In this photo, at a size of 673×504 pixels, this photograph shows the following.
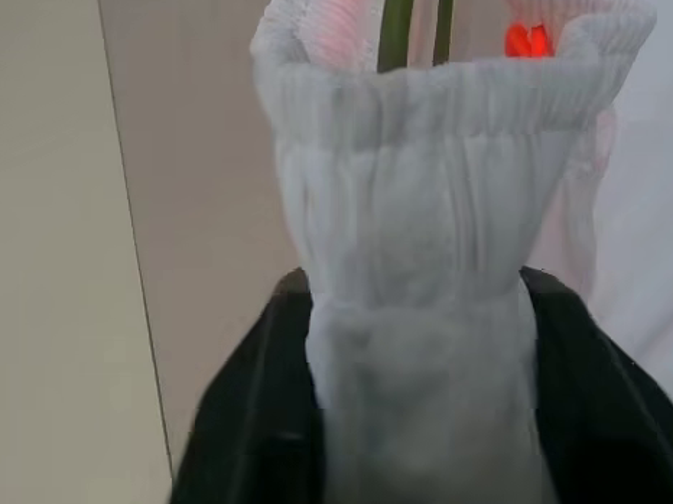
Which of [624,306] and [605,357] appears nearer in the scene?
[605,357]

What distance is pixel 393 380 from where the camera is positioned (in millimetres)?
63

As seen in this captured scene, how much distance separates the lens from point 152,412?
261 millimetres

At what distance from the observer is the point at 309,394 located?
0.199 ft

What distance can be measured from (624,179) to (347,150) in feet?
0.603

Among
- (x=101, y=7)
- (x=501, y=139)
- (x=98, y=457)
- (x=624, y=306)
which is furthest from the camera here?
(x=101, y=7)

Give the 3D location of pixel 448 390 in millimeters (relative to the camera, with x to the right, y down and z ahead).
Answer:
(12, 15, 63)

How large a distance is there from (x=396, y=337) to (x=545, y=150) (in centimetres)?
2.6

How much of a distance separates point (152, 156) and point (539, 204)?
296mm

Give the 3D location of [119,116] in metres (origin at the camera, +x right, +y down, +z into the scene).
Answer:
(-0.133, -0.083, 0.353)

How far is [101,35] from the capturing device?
0.394 metres

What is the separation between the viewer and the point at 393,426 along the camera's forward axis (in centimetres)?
6.3

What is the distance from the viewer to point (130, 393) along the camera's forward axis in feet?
0.884

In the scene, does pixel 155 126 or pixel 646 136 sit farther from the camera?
pixel 155 126

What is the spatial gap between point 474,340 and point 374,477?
19 millimetres

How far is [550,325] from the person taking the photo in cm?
6.5

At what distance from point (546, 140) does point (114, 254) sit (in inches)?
11.24

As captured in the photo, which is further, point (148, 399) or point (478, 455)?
point (148, 399)

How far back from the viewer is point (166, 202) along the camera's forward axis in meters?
0.309

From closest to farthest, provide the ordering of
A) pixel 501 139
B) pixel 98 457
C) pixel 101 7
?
pixel 501 139, pixel 98 457, pixel 101 7

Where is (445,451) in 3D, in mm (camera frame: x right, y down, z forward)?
(12, 22, 63)

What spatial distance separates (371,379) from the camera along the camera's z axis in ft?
0.206
